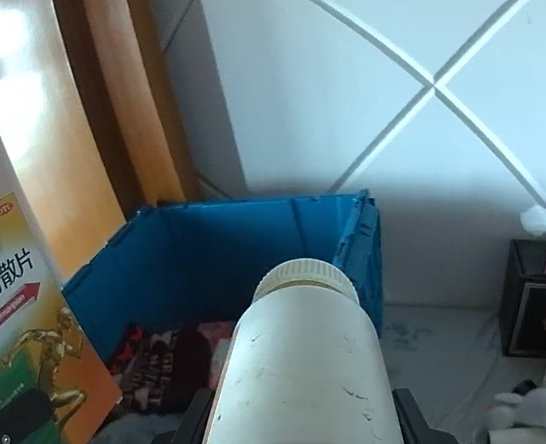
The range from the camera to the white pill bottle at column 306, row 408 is 7.6 cm.
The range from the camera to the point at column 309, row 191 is 72.7 cm.
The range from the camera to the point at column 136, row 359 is 56.7 cm.
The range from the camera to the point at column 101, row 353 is 54.0 cm.
